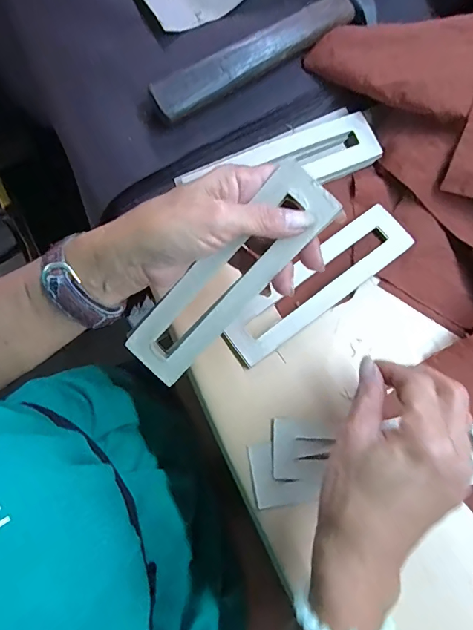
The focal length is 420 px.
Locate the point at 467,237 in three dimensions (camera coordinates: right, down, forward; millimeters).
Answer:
(170, -58, 307)

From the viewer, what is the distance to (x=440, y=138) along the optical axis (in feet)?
0.989

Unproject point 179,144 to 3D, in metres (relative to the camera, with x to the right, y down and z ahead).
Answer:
(-0.046, -0.138, 0.328)

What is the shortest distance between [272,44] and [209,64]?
0.053 metres

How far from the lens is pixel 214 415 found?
12.16 inches

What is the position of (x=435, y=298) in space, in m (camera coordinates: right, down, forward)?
(0.151, -0.013, 0.318)

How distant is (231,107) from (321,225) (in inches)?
6.31

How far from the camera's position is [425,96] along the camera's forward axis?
0.295m

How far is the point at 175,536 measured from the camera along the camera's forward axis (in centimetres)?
37.7

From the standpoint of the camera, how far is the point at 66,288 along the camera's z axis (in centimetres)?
23.4

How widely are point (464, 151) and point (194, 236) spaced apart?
213 millimetres

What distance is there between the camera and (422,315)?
0.319 meters

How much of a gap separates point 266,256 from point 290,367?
10.2 centimetres

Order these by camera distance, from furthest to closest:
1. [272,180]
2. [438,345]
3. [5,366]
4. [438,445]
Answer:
1. [438,345]
2. [5,366]
3. [272,180]
4. [438,445]

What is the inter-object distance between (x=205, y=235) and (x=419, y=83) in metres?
0.214

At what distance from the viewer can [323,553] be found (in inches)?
8.64

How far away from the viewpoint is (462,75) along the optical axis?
0.945 feet

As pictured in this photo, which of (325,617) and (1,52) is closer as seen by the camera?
(325,617)

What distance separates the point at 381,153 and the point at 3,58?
58.9cm

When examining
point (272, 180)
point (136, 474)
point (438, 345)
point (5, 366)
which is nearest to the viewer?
point (272, 180)

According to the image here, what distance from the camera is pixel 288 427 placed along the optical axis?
0.303 meters

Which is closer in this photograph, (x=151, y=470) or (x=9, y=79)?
(x=151, y=470)

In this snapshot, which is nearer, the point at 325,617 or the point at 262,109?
the point at 325,617
